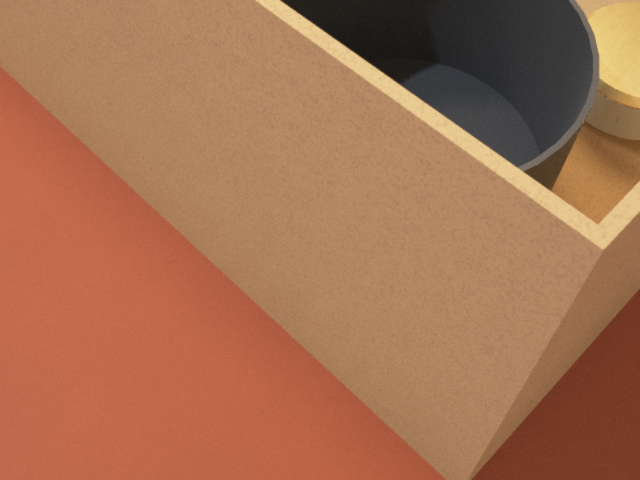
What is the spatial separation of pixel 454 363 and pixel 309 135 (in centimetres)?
9.5

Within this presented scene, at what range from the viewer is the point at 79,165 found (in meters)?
0.459

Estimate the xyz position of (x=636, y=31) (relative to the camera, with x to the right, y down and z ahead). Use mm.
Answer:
(185, -122, 458)

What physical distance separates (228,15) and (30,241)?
0.251m

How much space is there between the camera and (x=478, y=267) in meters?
0.217

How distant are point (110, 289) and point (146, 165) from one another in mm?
71

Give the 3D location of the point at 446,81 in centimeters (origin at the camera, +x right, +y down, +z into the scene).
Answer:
(7.7, -9.7, 48.0)

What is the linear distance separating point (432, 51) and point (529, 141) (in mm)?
83

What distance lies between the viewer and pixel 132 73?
1.064ft

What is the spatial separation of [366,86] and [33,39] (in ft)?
0.869

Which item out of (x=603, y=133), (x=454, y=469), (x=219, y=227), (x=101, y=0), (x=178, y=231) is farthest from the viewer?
(x=603, y=133)

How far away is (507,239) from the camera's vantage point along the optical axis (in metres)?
0.197

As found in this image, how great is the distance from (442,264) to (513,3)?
245 millimetres

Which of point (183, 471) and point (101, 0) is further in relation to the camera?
point (183, 471)

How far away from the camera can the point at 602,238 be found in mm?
173

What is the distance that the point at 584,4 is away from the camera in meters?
0.519

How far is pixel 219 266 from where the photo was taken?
41.8cm

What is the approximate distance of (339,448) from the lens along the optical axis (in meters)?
0.371

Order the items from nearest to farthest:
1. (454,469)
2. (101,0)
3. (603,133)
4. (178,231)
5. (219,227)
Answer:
(101,0)
(454,469)
(219,227)
(178,231)
(603,133)

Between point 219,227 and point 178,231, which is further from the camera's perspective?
point 178,231

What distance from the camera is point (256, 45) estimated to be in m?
0.229

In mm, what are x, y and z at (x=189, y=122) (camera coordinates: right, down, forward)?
(-52, -47, 312)
